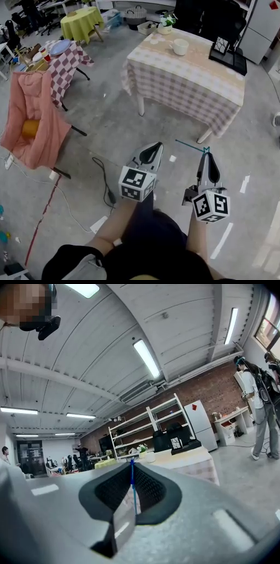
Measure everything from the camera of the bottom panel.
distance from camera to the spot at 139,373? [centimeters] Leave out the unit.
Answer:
229.3
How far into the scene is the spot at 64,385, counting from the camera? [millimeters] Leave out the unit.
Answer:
1564
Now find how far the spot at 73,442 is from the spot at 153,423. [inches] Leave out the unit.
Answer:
218.6
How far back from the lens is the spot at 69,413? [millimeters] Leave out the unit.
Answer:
2286
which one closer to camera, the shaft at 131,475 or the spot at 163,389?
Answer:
shaft at 131,475
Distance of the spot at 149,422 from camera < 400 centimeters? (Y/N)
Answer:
Y
